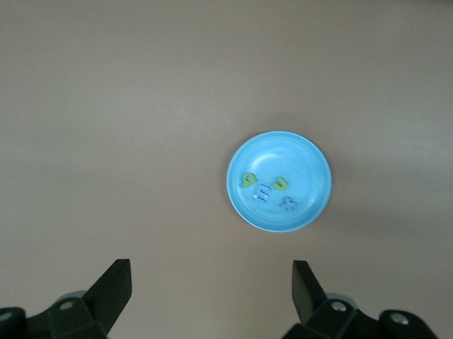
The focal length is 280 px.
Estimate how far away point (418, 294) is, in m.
0.552
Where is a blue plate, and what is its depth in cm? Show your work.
Location: (279, 178)
Opposite edges: (226, 181), (330, 181)
Apparent size = 330 − 226 = 104 px
Physical size ≈ 20.2 cm
Depth = focal length × physical size ÷ apparent size = 280 × 20.2 ÷ 104 = 54.4 cm
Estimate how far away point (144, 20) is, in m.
0.559
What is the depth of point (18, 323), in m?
0.096
